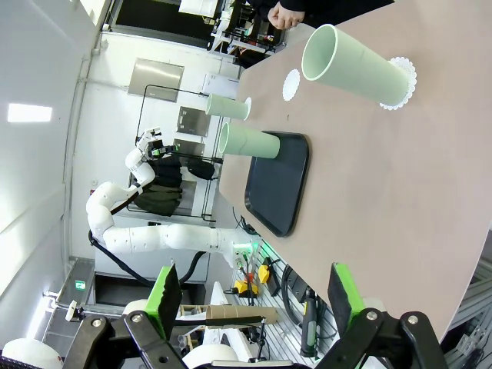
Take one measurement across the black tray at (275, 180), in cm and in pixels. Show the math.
True span ≈ 26.5 cm
Edge pixels: (266, 226), (286, 132)
Apparent span = √((286 − 266)² + (226 − 132)²) = 96 px
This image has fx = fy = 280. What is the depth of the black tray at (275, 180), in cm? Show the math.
Depth = focal length × true span / apparent span = 280 × 26.5 / 96 = 77.3 cm
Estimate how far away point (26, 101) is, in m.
2.220
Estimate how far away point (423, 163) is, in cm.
34.0
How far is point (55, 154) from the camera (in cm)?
332.6
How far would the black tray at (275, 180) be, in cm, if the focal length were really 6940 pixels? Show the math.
Depth = focal length × true span / apparent span = 6940 × 26.5 / 96 = 1915.7 cm
